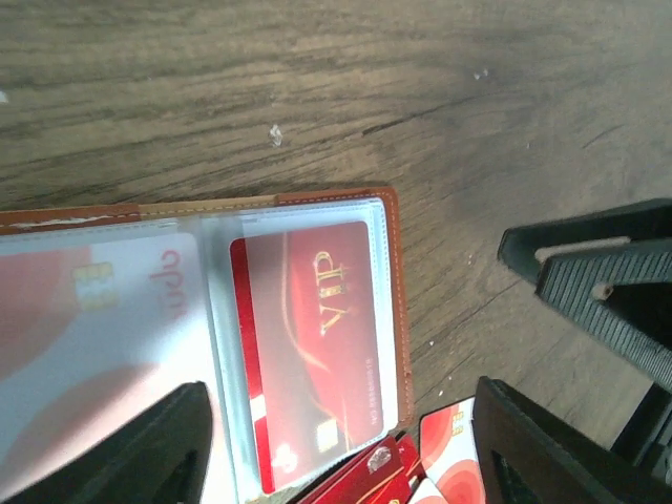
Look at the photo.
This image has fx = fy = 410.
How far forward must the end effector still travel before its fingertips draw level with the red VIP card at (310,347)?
43 mm
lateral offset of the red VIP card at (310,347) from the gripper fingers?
left by 11 mm
